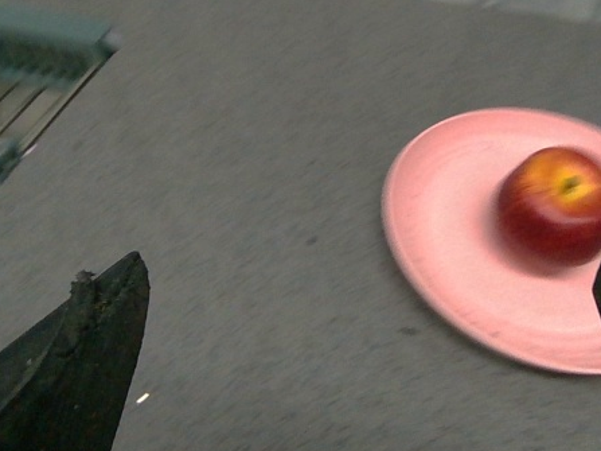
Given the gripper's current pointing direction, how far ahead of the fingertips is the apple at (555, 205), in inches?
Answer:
8.0 inches in the pointing direction.
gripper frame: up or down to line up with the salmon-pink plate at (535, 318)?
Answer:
You'd move down.
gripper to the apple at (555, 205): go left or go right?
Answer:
I'm going with right.
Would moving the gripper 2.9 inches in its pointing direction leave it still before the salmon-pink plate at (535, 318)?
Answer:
yes
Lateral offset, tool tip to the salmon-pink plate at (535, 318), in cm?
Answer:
13.7 centimetres right or so.
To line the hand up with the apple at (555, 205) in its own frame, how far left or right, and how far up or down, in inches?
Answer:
It's 5.6 inches right and 4.7 inches down.
